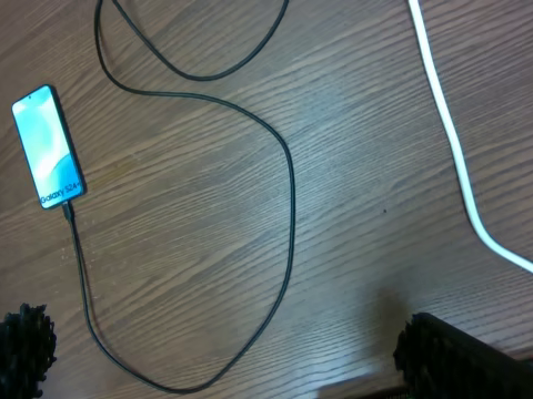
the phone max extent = 15.6 cm
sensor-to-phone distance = 48.7 cm
